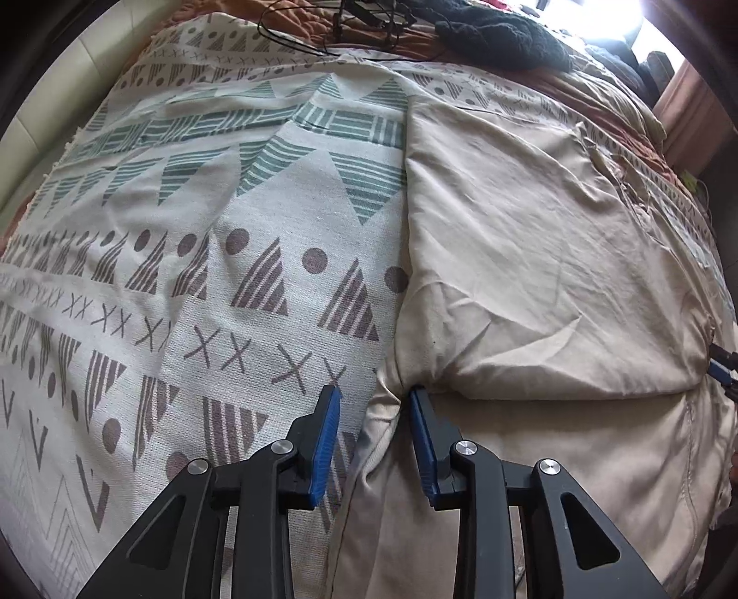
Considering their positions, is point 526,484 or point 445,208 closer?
point 526,484

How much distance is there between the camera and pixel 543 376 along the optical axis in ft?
0.384

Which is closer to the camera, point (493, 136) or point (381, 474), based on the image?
point (381, 474)

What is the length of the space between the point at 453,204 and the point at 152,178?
0.248 m

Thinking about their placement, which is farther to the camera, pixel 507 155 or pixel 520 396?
pixel 507 155

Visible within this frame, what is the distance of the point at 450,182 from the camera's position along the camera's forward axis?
0.592ft

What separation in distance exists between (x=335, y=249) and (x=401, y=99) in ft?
0.758

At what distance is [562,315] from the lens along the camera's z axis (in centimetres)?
15.0

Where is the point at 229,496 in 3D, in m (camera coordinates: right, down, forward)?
(-0.040, 0.050, 0.062)

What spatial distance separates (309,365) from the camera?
0.124 m

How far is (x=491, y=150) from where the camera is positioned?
0.699 feet

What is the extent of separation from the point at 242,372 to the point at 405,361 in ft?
0.230

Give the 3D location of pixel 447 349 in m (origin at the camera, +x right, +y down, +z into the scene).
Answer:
(0.032, 0.012, 0.115)

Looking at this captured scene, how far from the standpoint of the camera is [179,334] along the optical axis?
0.116 meters

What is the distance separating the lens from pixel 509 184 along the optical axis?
0.200 meters

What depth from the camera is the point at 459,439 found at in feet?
0.271

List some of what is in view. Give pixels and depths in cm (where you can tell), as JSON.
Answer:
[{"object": "beige jacket", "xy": [544, 257], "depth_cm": 17.2}, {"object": "sleeve", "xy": [530, 295], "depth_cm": 15.1}, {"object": "black knitted garment", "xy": [502, 34]}, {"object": "rust-coloured cover", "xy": [578, 101]}, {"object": "patterned bedspread", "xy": [193, 240], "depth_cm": 14.7}]

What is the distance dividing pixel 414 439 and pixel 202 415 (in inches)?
3.52
